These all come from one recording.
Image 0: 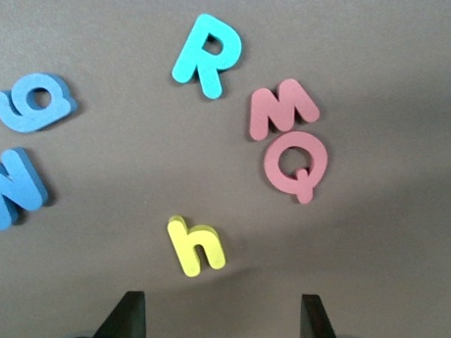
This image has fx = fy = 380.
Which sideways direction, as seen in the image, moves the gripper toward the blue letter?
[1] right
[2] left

[2] left

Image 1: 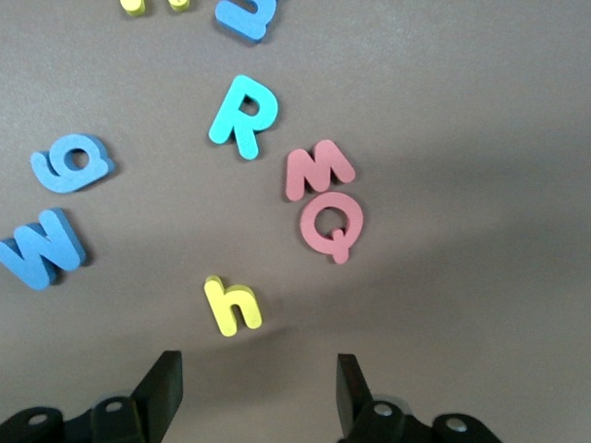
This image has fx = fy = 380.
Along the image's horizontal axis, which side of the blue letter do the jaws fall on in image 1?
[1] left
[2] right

[2] right

